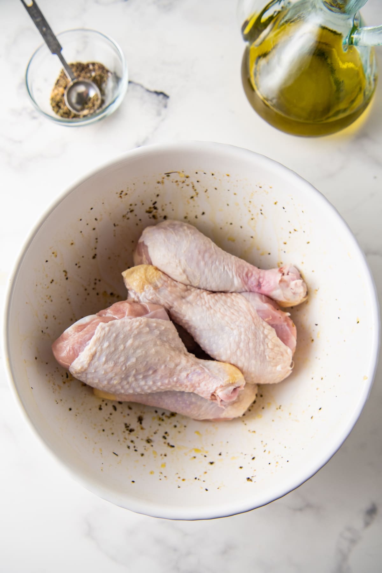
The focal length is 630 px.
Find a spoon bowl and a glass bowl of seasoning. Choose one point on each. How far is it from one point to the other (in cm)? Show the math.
Spoon bowl: pixel (82, 97), depth ≈ 49.6 cm
Glass bowl of seasoning: pixel (84, 66), depth ≈ 49.9 cm
Gap in the image plane ≈ 2.5 cm
Depth gap = 49.9 - 49.6 = 0.3 cm
Total distance = √(gap in the image plane² + depth gap²) = √(2.5² + 0.3²) = 2.5 cm
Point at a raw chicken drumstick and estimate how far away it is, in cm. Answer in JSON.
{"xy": [141, 356], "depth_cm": 40.6}
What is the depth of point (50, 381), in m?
0.405
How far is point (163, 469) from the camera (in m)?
0.406
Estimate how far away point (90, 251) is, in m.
0.442
